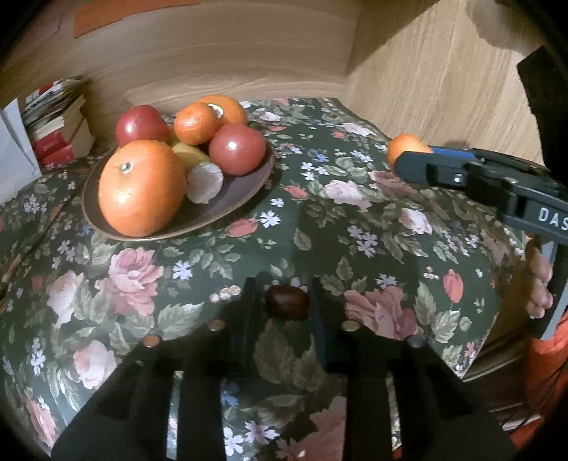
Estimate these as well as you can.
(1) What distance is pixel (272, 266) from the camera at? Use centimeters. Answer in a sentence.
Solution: Pixel (272, 266) appears at a camera distance of 13.9 cm.
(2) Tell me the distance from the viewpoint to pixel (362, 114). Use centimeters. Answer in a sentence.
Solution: The z-distance from the camera to pixel (362, 114) is 38.8 cm.
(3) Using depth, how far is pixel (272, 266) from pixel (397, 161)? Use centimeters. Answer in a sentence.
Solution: Going straight from pixel (272, 266) to pixel (397, 161) covers 10.1 cm.
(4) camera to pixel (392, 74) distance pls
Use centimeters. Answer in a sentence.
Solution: The z-distance from the camera to pixel (392, 74) is 28.2 cm.
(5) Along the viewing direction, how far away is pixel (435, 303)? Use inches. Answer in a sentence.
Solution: Seen from the camera, pixel (435, 303) lies at a depth of 4.7 in.
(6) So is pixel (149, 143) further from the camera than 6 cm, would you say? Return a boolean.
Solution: True
